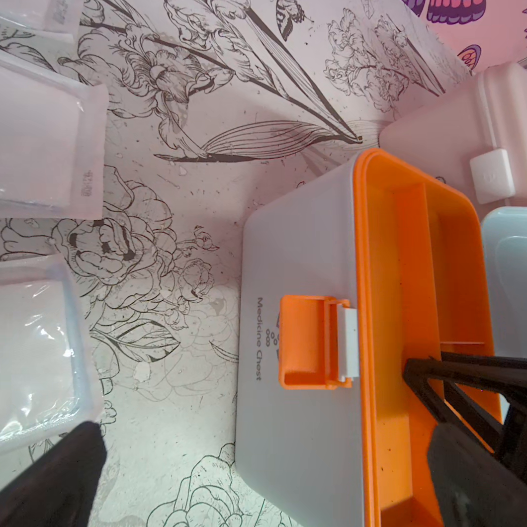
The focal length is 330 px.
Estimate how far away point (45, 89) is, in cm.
21.5
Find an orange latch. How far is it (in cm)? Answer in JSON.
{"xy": [308, 357], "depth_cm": 17.6}
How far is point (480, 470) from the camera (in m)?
0.08
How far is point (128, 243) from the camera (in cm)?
23.5
